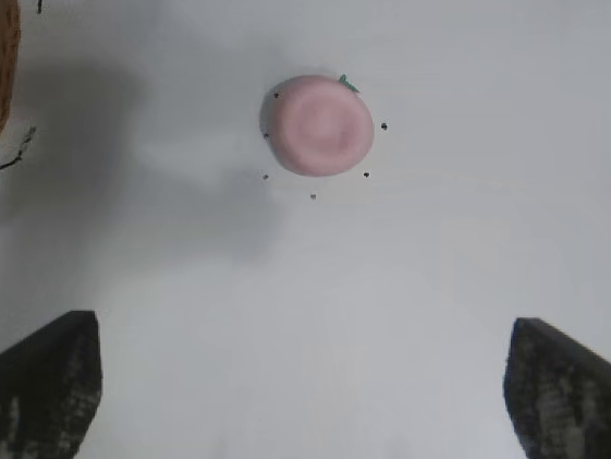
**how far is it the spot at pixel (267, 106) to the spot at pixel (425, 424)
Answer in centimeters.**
23.0 centimeters.

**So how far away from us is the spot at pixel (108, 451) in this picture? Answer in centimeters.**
35.9 centimeters.

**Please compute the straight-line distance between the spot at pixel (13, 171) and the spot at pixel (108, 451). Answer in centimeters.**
19.7 centimeters.

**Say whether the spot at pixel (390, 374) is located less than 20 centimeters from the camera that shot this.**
No.

